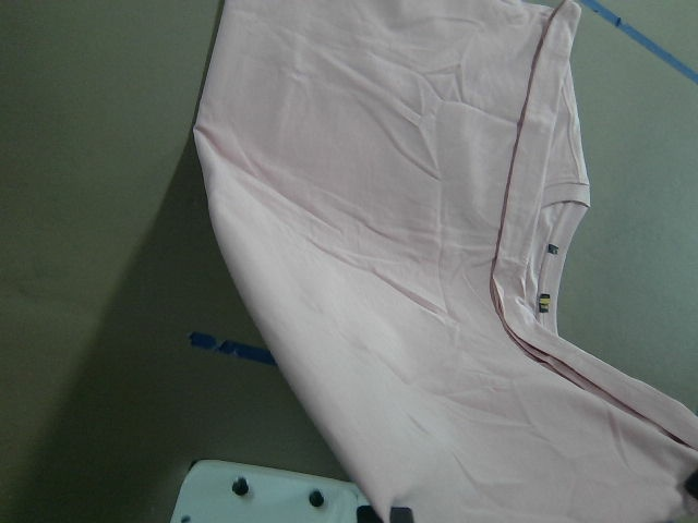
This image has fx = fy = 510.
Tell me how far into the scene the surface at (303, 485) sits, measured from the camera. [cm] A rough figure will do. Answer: Roughly 39 centimeters
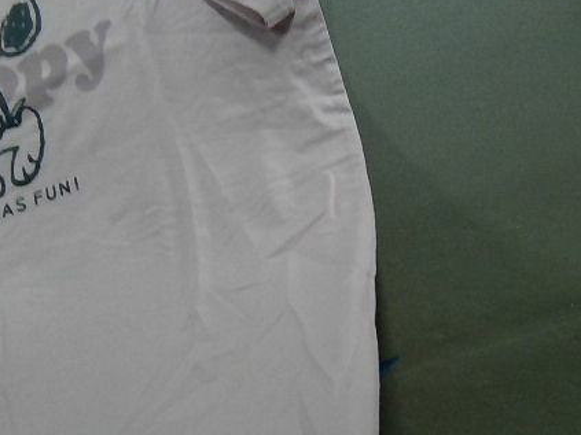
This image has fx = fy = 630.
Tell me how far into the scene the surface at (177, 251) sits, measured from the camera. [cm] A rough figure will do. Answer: Roughly 39 centimeters
